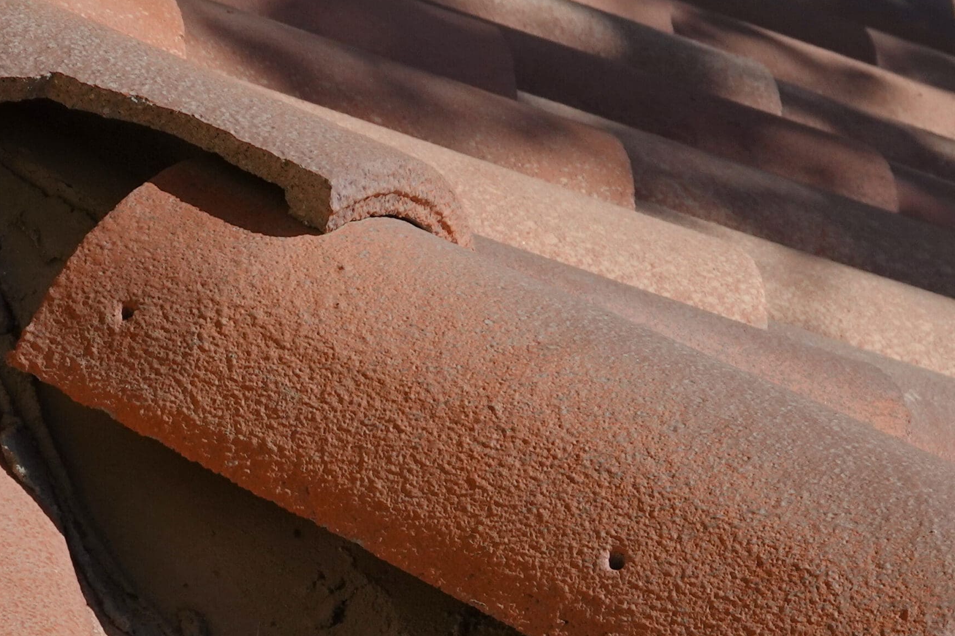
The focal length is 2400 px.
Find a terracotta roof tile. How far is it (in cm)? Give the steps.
Pixel: (594, 233)
Edges: (319, 110), (764, 301)
Apparent size = √((764 − 319)² + (301 − 110)²) = 484 px
Actual size ≈ 27.3 cm
Distance = focal length × actual size ÷ apparent size = 2400 × 27.3 ÷ 484 = 135.4 cm
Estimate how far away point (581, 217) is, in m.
1.36
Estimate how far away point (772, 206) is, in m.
1.62
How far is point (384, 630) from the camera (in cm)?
107.2
